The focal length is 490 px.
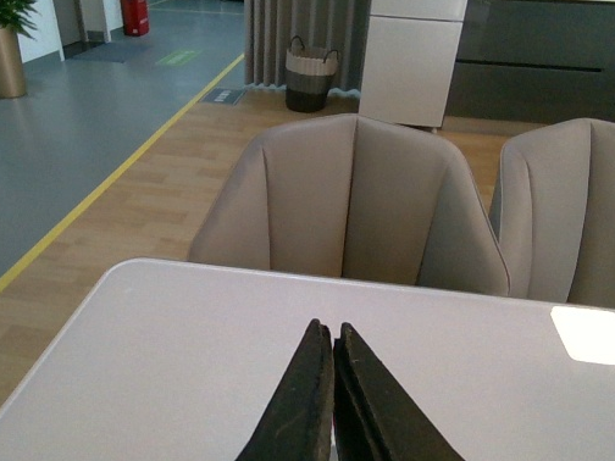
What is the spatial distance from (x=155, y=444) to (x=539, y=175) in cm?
67.6

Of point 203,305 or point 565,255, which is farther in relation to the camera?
point 565,255

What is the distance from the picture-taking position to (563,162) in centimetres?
79.1

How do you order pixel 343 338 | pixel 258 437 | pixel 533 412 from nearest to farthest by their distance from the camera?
pixel 258 437
pixel 343 338
pixel 533 412

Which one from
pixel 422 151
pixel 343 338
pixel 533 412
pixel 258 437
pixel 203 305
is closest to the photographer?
pixel 258 437

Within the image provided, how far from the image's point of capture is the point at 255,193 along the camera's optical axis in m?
0.760

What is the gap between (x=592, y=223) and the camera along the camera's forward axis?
807 mm

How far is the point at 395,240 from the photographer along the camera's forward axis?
0.779 m

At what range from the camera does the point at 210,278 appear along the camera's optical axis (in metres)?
0.696

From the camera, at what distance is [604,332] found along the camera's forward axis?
25.02 inches

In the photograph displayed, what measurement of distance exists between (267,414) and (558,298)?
88.9 cm

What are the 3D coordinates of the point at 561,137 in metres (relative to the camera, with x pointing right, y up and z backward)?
(0.411, 0.151, -0.803)

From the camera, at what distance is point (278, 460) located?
0.063m

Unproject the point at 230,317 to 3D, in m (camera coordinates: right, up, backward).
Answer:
(-0.101, -0.113, -0.627)

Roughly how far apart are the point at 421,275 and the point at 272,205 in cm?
26.3

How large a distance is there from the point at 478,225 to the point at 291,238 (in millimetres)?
287

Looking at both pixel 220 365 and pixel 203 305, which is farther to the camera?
pixel 203 305

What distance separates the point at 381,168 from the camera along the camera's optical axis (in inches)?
29.72

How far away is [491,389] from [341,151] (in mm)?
396

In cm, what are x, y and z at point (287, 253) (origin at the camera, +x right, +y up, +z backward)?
(-3.4, -3.7, -80.4)

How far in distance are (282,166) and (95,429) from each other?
0.448 m

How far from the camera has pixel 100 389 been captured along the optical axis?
515 mm

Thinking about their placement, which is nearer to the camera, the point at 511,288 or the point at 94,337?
the point at 94,337
